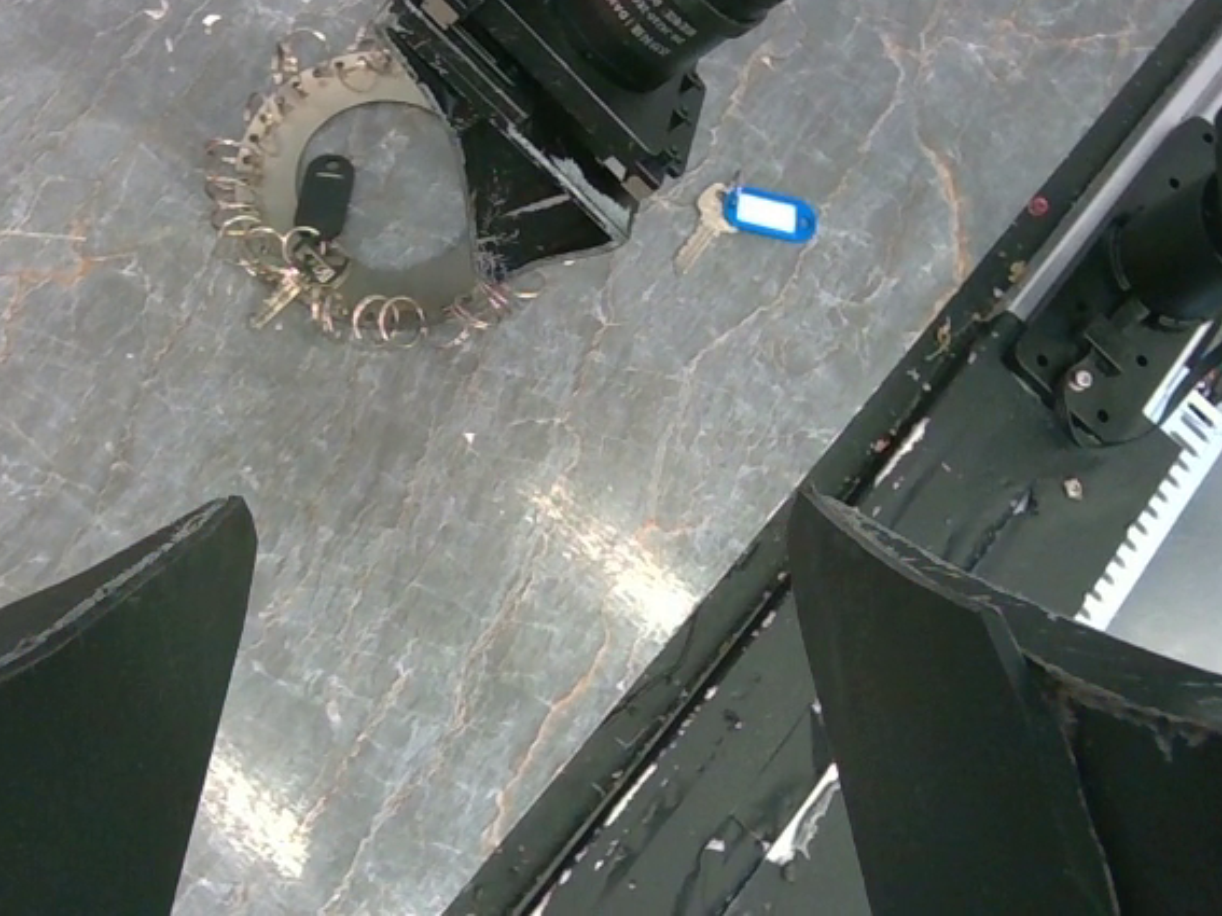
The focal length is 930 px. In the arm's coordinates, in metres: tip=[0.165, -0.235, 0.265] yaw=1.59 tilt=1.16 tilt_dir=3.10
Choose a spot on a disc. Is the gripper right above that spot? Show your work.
Disc: at (279, 158)
Spot straight below the gripper: (435, 610)
Gap right in the image ≈ -0.078 m
Gap up in the image ≈ 0.203 m
Image right, in the arm's axes = (cos(yaw), sin(yaw)) = (cos(1.59), sin(1.59)) = (-0.019, 1.000)
Image up, in the arm's axes = (-sin(yaw), cos(yaw)) = (-1.000, -0.019)
Move = gap right × image right + gap up × image up = -0.078 × (-0.019, 1.000) + 0.203 × (-1.000, -0.019) = (-0.202, -0.082) m
New position = tip + move = (0.165, -0.235) + (-0.202, -0.082) = (-0.037, -0.317) m
Distance to move = √((-0.202)² + (-0.082)²) = 0.218 m
Lined up (within 0.02 m)? 0.218 ≥ 0.02, so no
